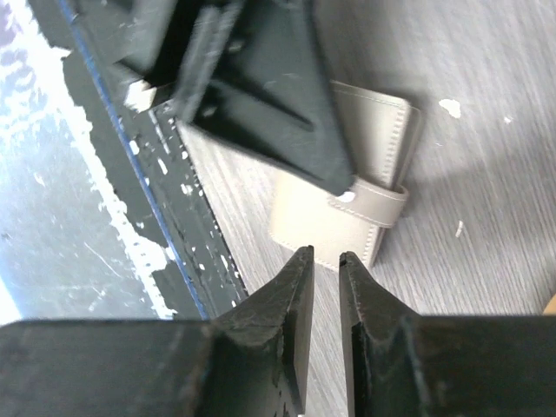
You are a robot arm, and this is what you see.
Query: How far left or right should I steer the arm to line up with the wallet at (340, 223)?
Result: 0.8 cm to the right.
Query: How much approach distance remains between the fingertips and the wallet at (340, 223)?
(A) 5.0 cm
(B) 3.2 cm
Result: A
